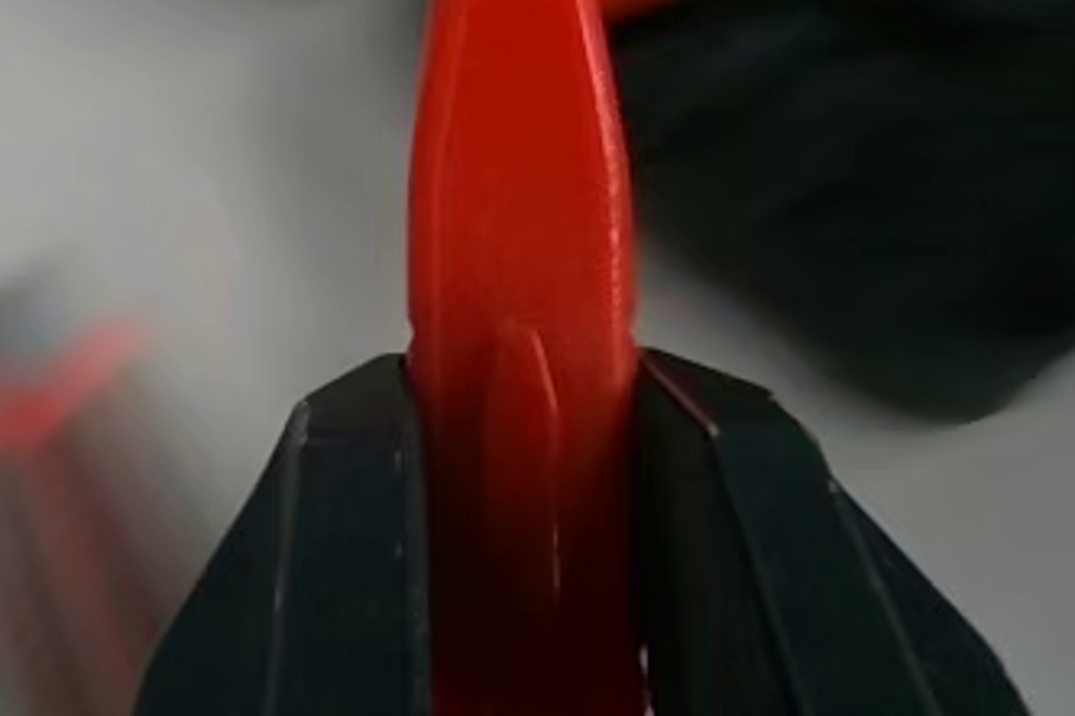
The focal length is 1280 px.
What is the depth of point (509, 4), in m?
0.096
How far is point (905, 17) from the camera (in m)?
0.227
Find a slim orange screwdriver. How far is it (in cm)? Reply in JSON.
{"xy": [519, 364], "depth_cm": 8.6}
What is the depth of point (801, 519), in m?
0.069
